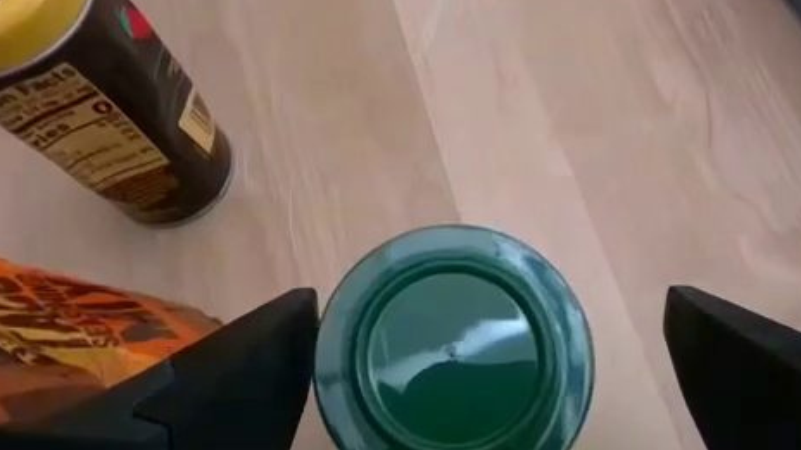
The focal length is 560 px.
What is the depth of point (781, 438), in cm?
7.5
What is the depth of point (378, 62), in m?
0.239
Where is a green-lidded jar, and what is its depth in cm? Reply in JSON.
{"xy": [454, 364], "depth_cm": 8.7}
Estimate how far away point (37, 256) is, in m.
0.212
